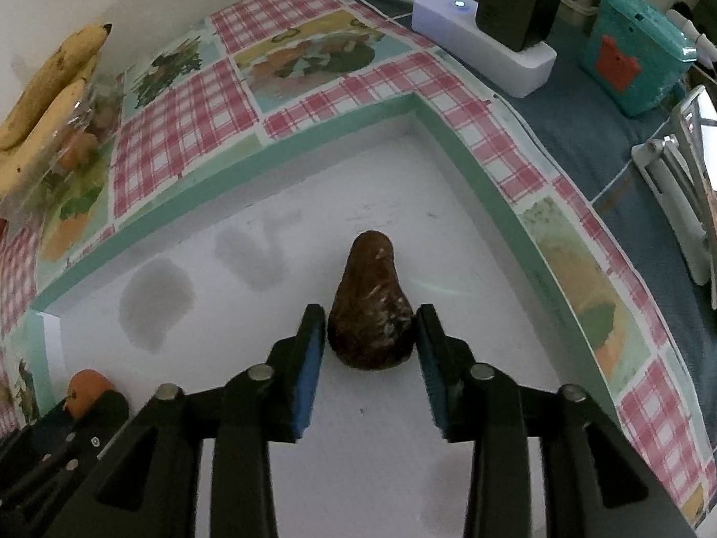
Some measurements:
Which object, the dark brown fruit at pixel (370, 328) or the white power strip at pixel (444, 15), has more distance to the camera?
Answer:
white power strip
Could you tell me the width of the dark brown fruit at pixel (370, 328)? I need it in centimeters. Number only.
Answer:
2.6
